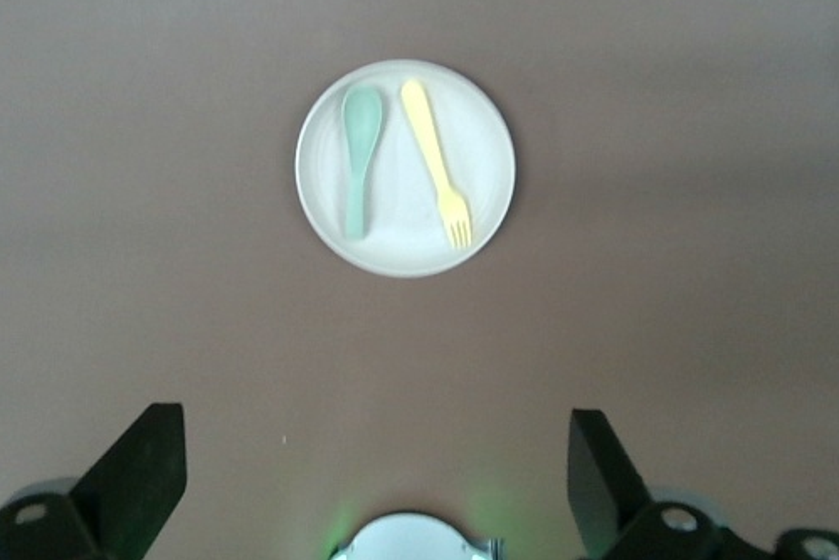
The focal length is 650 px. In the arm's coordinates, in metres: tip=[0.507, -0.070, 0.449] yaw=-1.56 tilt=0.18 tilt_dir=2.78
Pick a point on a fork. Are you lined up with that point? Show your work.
Fork: at (434, 165)
Where the gripper would land: (439, 143)
Offset right in the image ~ -0.005 m
Offset up in the image ~ -0.020 m
Image right, in the arm's axes = (cos(yaw), sin(yaw)) = (cos(-1.56), sin(-1.56)) = (0.011, -1.000)
Image up, in the arm's axes = (-sin(yaw), cos(yaw)) = (1.000, 0.011)
Move = offset right * image right + offset up * image up = -0.005 * (0.011, -1.000) + (-0.020) * (1.000, 0.011) = (-0.020, 0.005) m
Goal = tip + move = (0.507, -0.070) + (-0.020, 0.005) = (0.487, -0.065) m
Length of the move = sqrt((-0.020)**2 + 0.005**2) = 0.021 m
Lined up (within 0.02 m)? 0.021 >= 0.02, so no
